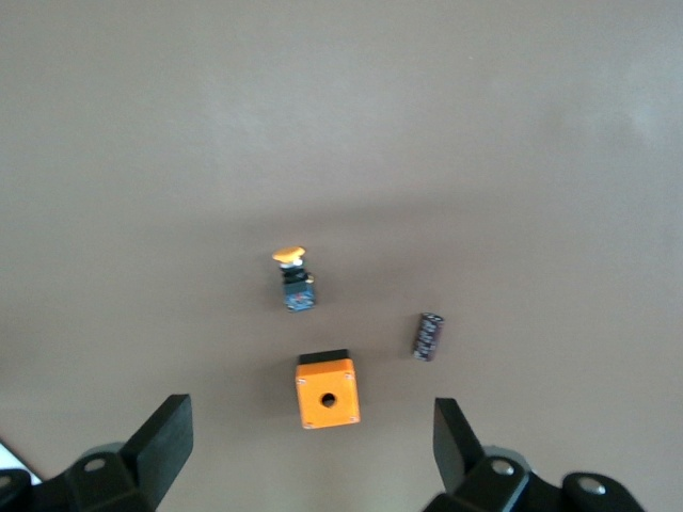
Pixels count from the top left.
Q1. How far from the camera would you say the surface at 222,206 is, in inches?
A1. 20.7 in.

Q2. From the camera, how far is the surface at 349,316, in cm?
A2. 57.6 cm.

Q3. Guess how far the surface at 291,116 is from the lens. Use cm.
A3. 50.7 cm.

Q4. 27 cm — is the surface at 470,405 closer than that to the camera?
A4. No.

